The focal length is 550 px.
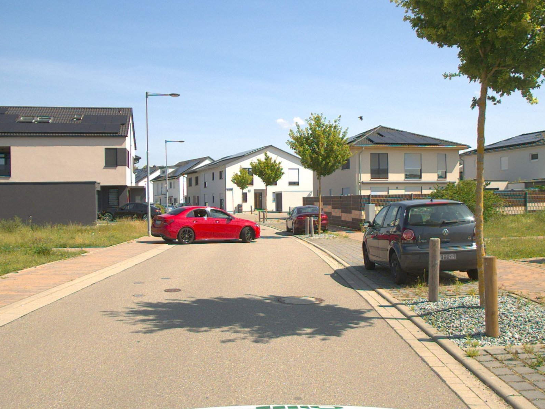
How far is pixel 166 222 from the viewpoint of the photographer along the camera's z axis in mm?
20292

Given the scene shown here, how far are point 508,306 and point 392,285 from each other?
2.87m

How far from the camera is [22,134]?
41621 millimetres

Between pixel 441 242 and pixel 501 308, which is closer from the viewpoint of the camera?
pixel 501 308

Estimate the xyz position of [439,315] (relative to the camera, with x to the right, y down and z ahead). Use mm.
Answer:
(2114, 1347, 6995)

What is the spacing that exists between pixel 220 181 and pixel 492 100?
67079mm

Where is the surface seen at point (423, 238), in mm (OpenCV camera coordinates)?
(2624, 555, 9583)

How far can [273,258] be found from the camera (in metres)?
15.5

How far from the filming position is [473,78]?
7.69 metres

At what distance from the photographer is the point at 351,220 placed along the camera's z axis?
31488 millimetres

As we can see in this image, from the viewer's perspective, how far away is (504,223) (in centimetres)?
2547

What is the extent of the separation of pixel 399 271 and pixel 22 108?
144 ft

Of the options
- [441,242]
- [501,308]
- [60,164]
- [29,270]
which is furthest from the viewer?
[60,164]

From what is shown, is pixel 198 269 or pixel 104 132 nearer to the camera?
pixel 198 269

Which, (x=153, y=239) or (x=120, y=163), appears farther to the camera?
(x=120, y=163)

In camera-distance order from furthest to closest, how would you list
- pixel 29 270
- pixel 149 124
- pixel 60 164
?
pixel 60 164 → pixel 149 124 → pixel 29 270

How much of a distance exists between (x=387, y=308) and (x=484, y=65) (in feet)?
11.1

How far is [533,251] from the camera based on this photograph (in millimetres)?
13802

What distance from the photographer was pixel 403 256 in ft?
31.9

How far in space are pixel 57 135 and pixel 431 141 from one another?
101ft

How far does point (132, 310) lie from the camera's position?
772cm

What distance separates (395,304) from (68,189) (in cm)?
3580

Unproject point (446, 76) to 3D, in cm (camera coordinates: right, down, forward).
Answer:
(254, -178, 803)
